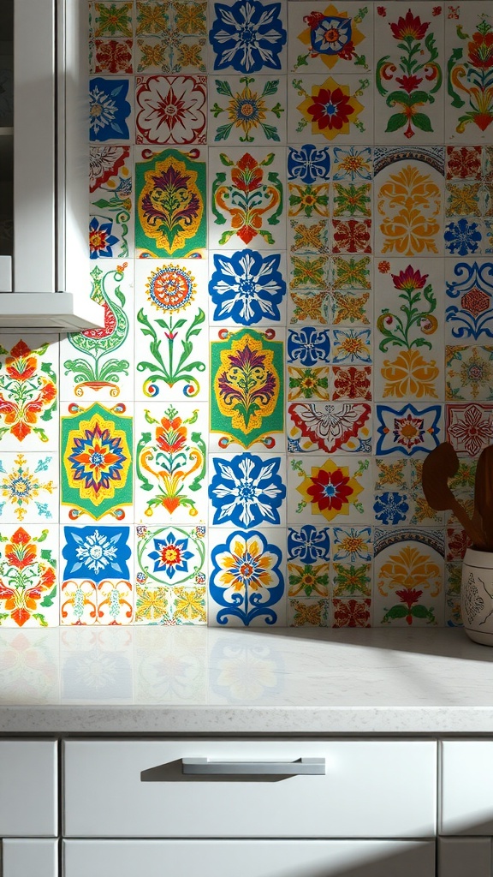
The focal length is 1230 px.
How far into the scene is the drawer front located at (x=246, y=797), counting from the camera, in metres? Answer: About 1.6 meters.
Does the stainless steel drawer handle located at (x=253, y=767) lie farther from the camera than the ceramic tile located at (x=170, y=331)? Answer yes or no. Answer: no
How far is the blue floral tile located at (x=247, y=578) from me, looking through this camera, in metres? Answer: About 1.9 meters from the camera.
